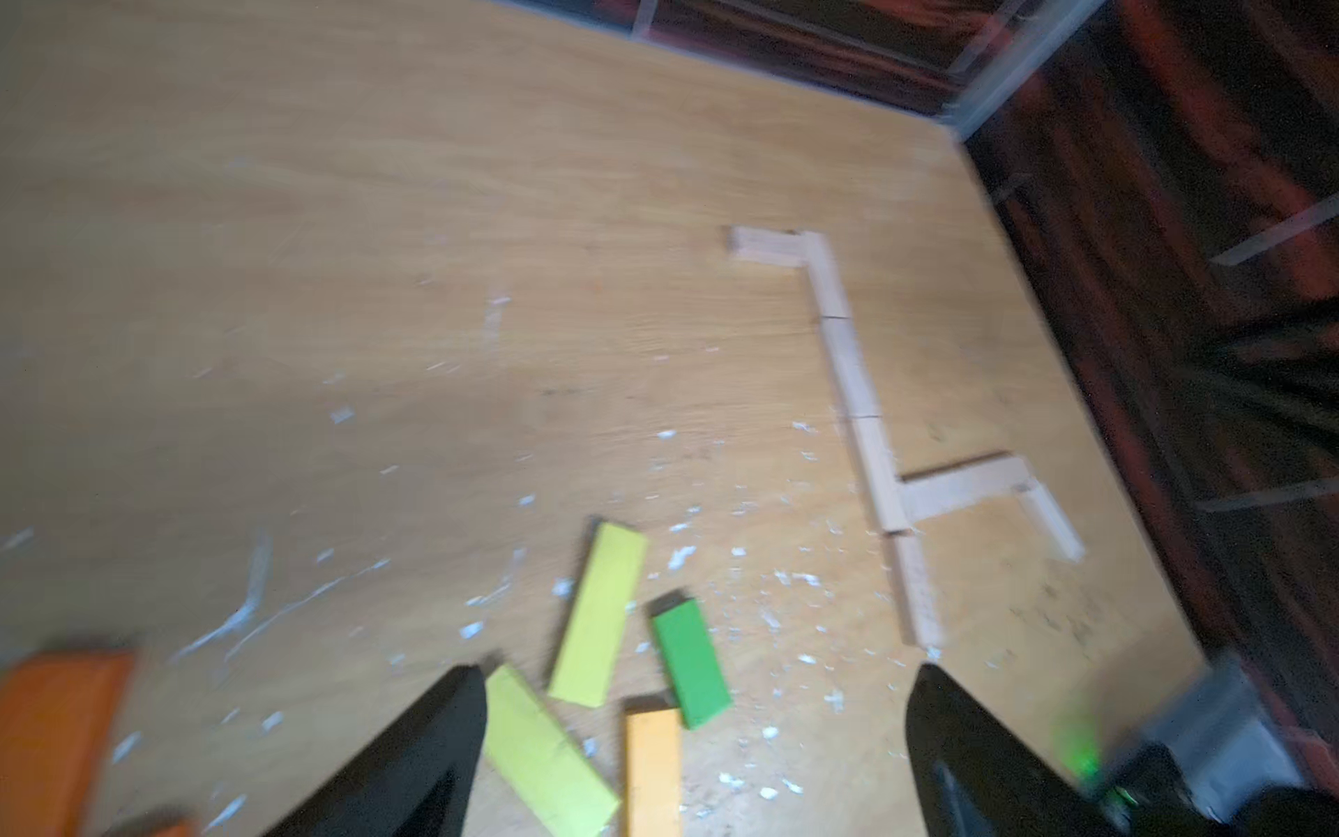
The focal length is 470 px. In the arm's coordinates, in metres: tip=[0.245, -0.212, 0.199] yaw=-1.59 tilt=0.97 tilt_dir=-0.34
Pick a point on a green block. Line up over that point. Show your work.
Green block: at (681, 629)
Going straight down, the gripper lands at: (537, 665)
Error right in the picture ≈ 0.077 m
Error up in the picture ≈ 0.017 m
Picture right, in the arm's axes = (cos(yaw), sin(yaw)) = (cos(-1.59), sin(-1.59)) = (-0.019, -1.000)
Picture up, in the arm's axes = (-sin(yaw), cos(yaw)) = (1.000, -0.019)
Move = error right × picture right + error up × picture up = 0.077 × (-0.019, -1.000) + 0.017 × (1.000, -0.019) = (0.016, -0.077) m
Goal = tip + move = (0.245, -0.212) + (0.016, -0.077) = (0.261, -0.289) m
Distance to move = √(0.016² + (-0.077)²) = 0.079 m
Lined up already (within 0.02 m)? 0.079 ≥ 0.02, so no
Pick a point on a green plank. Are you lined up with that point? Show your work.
Green plank: at (583, 669)
Going straight down, the gripper lands at: (537, 665)
Error right in the picture ≈ 0.022 m
Error up in the picture ≈ -0.002 m
Picture right, in the arm's axes = (cos(yaw), sin(yaw)) = (cos(-1.59), sin(-1.59)) = (-0.019, -1.000)
Picture up, in the arm's axes = (-sin(yaw), cos(yaw)) = (1.000, -0.019)
Move = error right × picture right + error up × picture up = 0.022 × (-0.019, -1.000) + (-0.002) × (1.000, -0.019) = (-0.002, -0.022) m
Goal = tip + move = (0.245, -0.212) + (-0.002, -0.022) = (0.243, -0.234) m
Distance to move = √((-0.002)² + (-0.022)²) = 0.022 m
Lined up (within 0.02 m)? 0.022 ≥ 0.02, so no
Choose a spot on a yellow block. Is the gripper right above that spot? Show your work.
Yellow block: at (653, 727)
Going straight down, the gripper lands at: (537, 665)
Error right in the picture ≈ 0.062 m
Error up in the picture ≈ -0.029 m
Picture right, in the arm's axes = (cos(yaw), sin(yaw)) = (cos(-1.59), sin(-1.59)) = (-0.019, -1.000)
Picture up, in the arm's axes = (-sin(yaw), cos(yaw)) = (1.000, -0.019)
Move = error right × picture right + error up × picture up = 0.062 × (-0.019, -1.000) + (-0.029) × (1.000, -0.019) = (-0.030, -0.061) m
Goal = tip + move = (0.245, -0.212) + (-0.030, -0.061) = (0.215, -0.273) m
Distance to move = √((-0.030)² + (-0.061)²) = 0.068 m
Lined up (within 0.02 m)? 0.068 ≥ 0.02, so no
